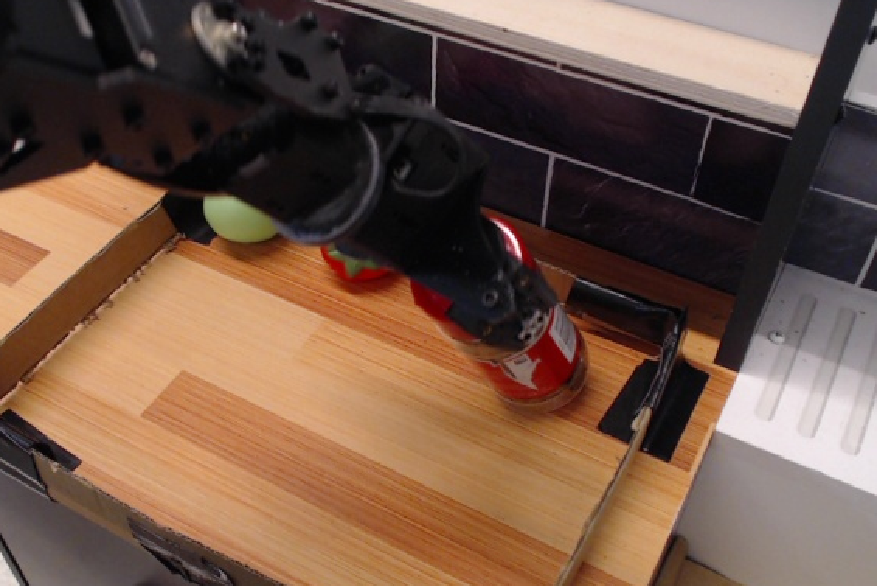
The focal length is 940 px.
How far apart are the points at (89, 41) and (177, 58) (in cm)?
2.0
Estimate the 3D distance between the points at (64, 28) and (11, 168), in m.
0.036
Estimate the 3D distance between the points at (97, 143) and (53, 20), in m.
0.033
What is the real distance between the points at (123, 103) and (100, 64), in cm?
1.0
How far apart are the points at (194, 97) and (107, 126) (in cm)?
1.9
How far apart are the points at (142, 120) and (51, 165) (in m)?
0.022
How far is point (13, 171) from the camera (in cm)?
20.1
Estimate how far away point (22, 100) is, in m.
0.176
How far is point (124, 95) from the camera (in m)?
0.190
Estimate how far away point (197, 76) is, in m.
0.204
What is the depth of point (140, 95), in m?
0.192
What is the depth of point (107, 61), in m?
0.187
